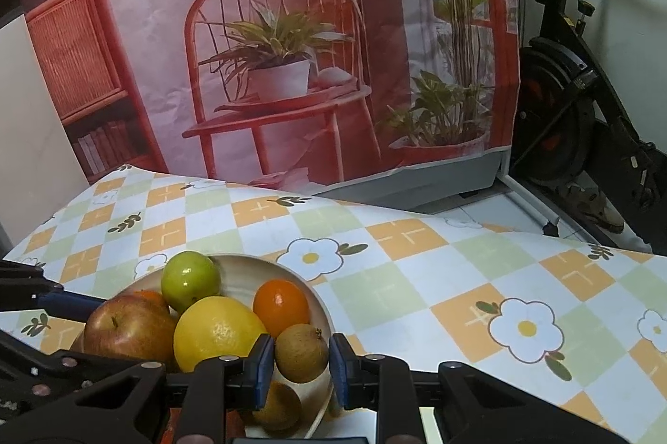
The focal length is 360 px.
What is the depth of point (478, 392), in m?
0.076
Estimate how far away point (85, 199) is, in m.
0.511
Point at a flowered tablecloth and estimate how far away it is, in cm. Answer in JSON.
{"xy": [444, 302], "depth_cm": 23.7}
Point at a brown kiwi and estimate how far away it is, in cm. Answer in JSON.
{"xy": [301, 352], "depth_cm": 12.8}
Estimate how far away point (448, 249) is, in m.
0.279
